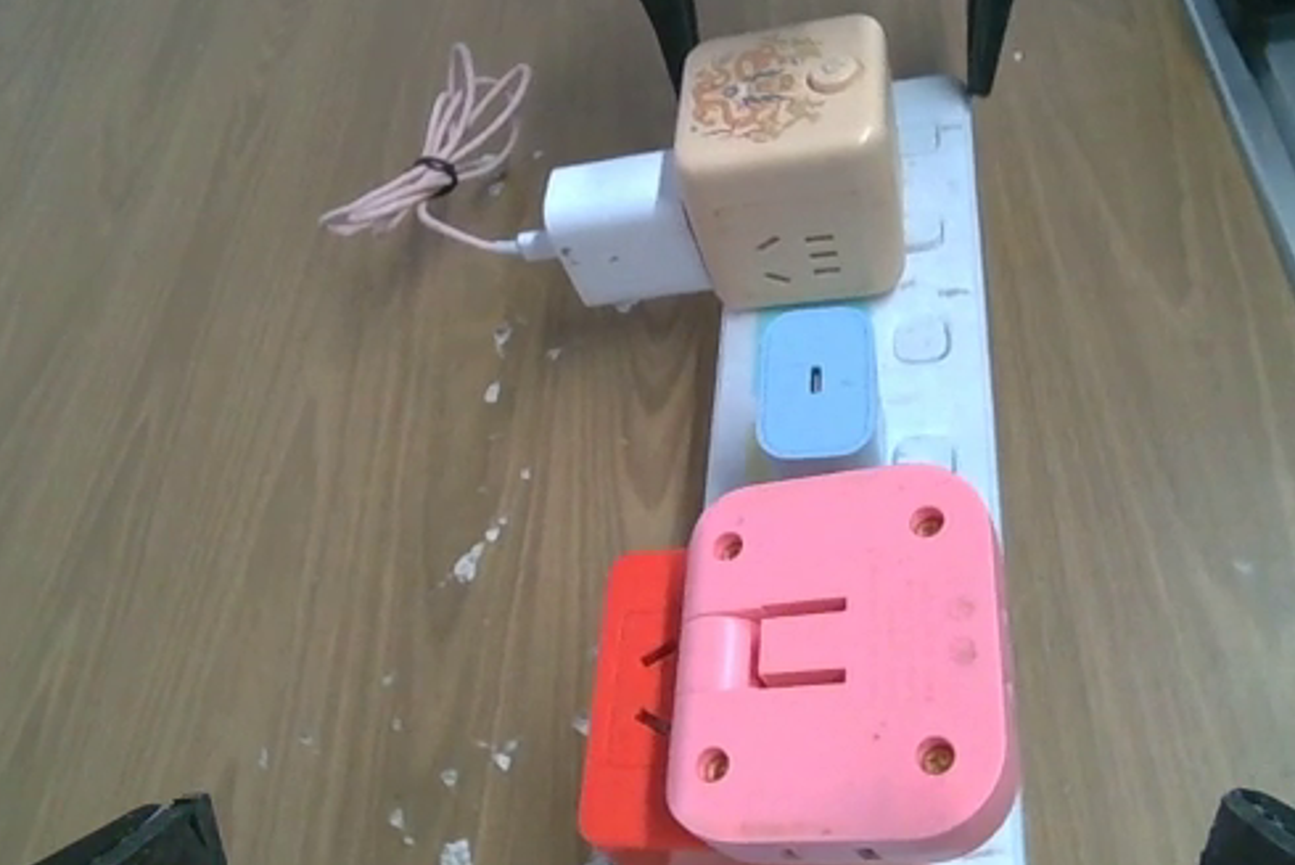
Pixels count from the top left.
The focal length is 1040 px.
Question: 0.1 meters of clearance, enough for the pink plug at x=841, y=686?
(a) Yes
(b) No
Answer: (a) Yes

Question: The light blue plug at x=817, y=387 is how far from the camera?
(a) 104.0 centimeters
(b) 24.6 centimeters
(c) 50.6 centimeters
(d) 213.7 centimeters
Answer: (b) 24.6 centimeters

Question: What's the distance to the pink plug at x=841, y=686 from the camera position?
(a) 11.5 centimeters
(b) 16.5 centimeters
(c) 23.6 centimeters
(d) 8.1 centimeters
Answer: (b) 16.5 centimeters

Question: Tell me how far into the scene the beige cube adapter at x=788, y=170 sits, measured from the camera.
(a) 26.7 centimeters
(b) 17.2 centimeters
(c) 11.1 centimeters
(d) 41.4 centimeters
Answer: (a) 26.7 centimeters

